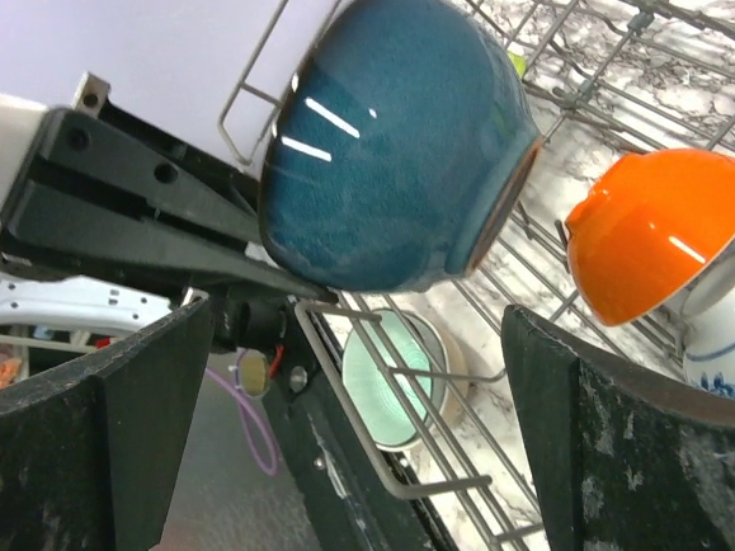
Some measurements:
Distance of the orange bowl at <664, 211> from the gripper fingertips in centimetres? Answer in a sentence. The Euclidean distance from the gripper fingertips to the orange bowl at <664, 211> is 18.7 centimeters.
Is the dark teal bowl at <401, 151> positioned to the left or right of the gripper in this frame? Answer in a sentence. Relative to the gripper, the dark teal bowl at <401, 151> is on the right.
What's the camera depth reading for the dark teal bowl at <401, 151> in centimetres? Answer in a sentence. The picture puts the dark teal bowl at <401, 151> at a depth of 14.7 centimeters.
